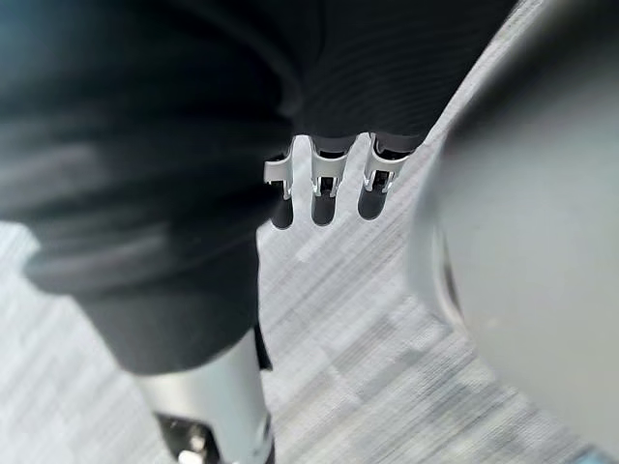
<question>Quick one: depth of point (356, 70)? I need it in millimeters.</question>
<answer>Roughly 66 millimeters.</answer>
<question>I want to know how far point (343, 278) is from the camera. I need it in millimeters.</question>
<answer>Roughly 656 millimeters.</answer>
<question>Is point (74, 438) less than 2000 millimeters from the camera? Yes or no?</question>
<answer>Yes.</answer>
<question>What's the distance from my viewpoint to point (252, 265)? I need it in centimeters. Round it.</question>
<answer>Roughly 6 centimeters.</answer>
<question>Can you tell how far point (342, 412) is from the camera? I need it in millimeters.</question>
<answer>Roughly 615 millimeters.</answer>
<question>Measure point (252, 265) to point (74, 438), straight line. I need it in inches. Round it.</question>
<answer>Roughly 55 inches.</answer>
